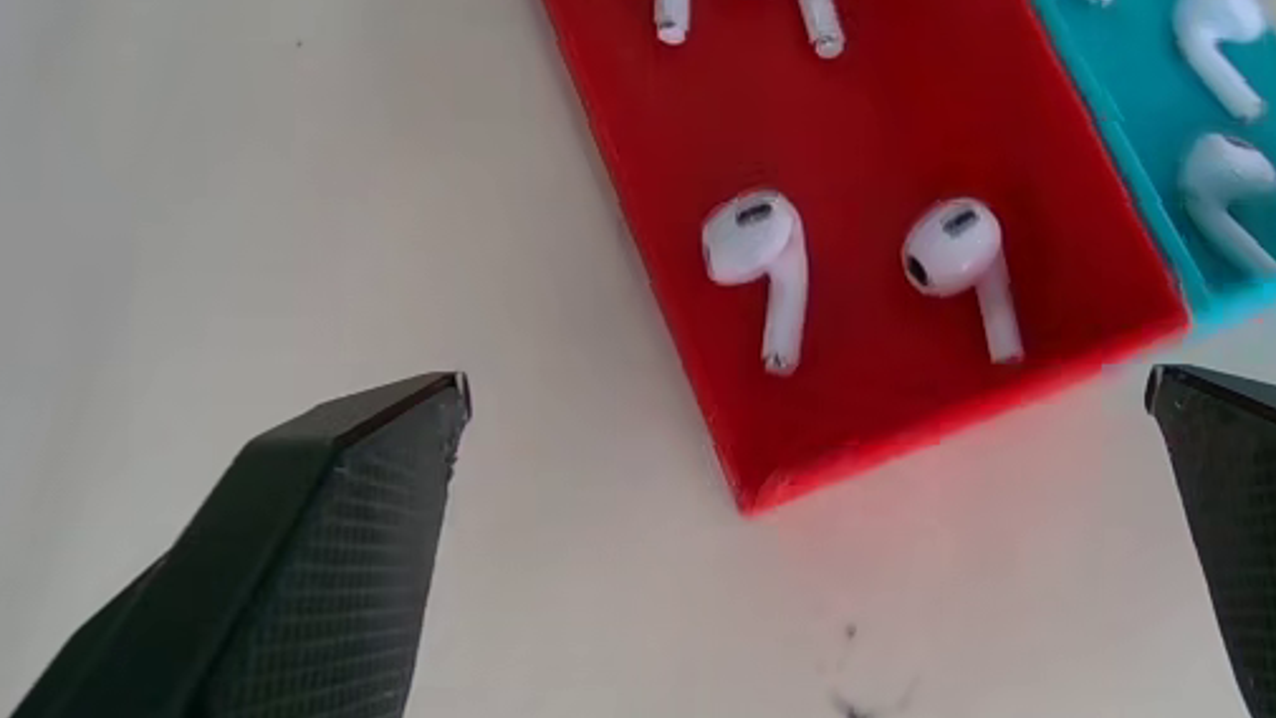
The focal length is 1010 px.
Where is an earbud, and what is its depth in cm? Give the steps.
Position in the image: (956, 246)
Endpoints: (921, 291), (1005, 276)
Span in pixels = sqrt((1005 - 921)^2 + (291 - 276)^2) = 85 px
True span ≈ 2.0 cm
Depth = focal length * true span / span in pixels = 1010 * 2.0 / 85 = 23.8 cm
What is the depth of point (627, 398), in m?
0.217
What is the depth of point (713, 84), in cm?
24.2
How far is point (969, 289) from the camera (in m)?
0.226
